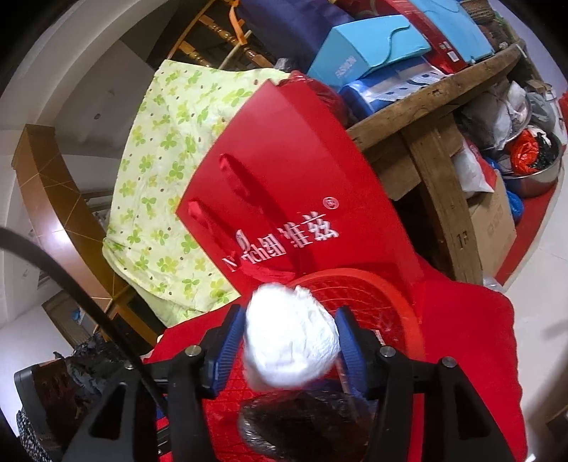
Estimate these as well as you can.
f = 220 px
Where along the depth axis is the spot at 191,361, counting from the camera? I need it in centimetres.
~7.2 centimeters

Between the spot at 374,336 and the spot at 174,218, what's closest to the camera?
The spot at 374,336

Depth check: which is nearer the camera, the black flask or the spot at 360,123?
I can't answer that: there isn't a black flask in the photo.

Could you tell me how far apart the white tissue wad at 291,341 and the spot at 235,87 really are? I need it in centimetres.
~74.4 centimeters

